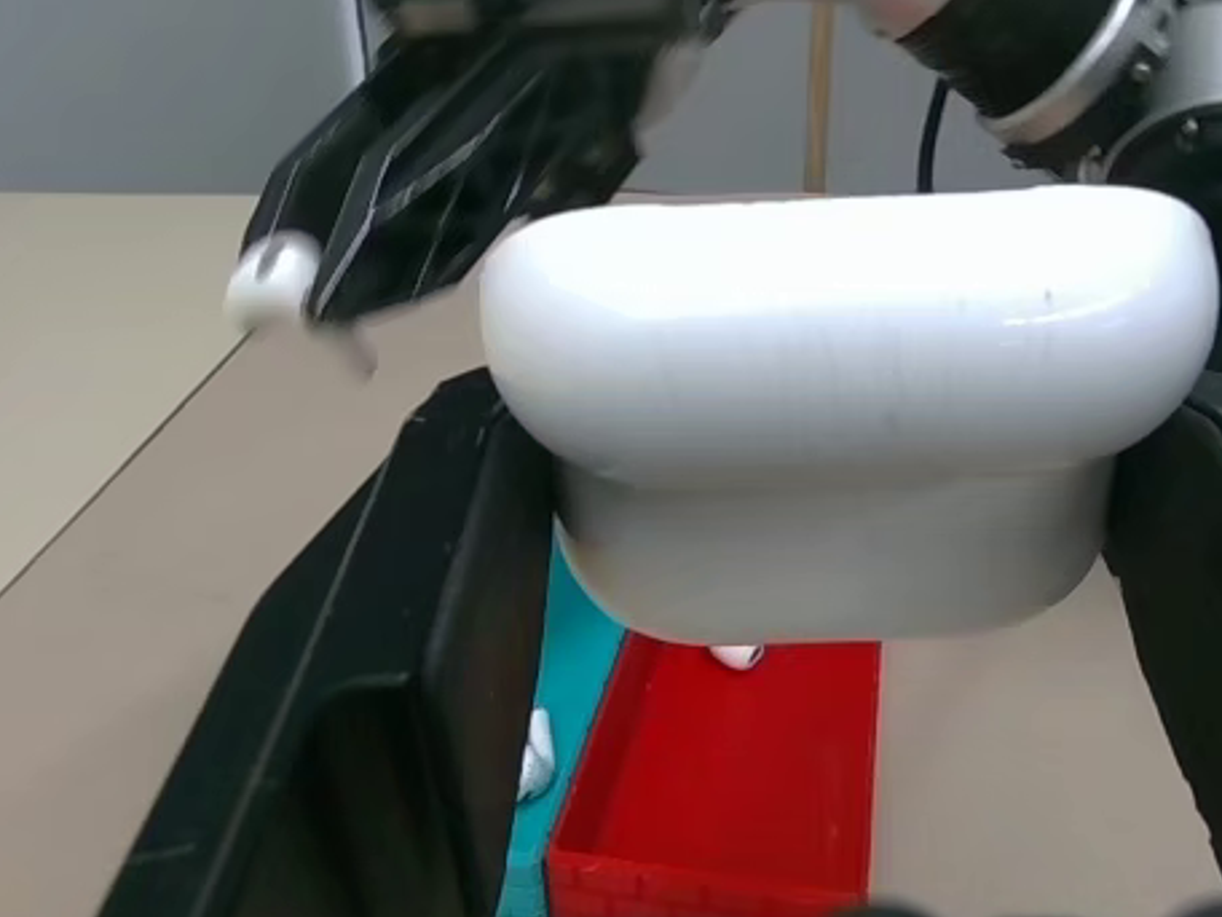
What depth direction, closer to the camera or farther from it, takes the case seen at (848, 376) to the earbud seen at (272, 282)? farther
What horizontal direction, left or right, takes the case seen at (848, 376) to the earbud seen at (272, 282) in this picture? left
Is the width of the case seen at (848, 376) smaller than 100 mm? yes
